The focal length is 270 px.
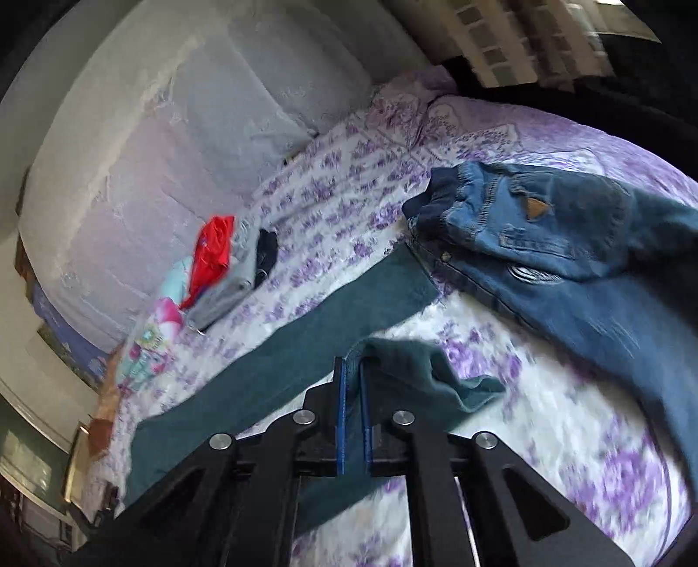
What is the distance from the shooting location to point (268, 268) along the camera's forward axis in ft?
1.791

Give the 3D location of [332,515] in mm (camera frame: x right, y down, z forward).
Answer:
(-13, 157, 147)

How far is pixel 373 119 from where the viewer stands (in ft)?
1.936

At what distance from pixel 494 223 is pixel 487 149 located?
252mm

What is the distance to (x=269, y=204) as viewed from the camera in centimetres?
68.4

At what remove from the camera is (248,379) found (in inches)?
12.77

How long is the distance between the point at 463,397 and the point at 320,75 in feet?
2.581

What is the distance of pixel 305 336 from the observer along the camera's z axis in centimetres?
30.4

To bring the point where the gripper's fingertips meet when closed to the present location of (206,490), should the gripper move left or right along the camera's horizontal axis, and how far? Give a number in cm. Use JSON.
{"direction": "left", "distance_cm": 3.6}

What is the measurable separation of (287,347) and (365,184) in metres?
0.394

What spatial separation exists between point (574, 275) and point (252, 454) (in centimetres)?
22.1

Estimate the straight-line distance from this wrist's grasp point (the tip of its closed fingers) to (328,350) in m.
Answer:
0.145

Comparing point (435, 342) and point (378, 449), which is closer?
point (378, 449)

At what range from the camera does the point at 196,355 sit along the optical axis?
516 millimetres

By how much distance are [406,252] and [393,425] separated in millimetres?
246

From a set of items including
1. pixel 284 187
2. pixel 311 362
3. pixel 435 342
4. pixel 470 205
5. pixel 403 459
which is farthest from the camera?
pixel 284 187

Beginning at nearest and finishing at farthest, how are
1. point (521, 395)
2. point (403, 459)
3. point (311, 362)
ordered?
point (403, 459)
point (521, 395)
point (311, 362)

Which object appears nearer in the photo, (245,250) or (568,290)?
(568,290)

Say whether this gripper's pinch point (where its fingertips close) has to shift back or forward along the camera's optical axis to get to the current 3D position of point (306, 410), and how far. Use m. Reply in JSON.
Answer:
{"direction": "back", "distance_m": 0.049}

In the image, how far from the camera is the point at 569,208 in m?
0.165

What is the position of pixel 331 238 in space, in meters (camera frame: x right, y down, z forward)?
(-0.034, -0.103, 0.463)

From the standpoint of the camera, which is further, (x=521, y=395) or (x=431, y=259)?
(x=431, y=259)

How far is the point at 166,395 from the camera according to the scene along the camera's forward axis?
0.479 m

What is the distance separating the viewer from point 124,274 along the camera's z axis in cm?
81.8

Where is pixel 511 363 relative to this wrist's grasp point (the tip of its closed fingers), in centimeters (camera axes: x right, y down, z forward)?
(10.4, 0.7, 2.1)

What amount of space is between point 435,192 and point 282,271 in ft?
1.038

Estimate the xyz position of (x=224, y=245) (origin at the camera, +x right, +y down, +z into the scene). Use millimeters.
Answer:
(-260, -106, 501)
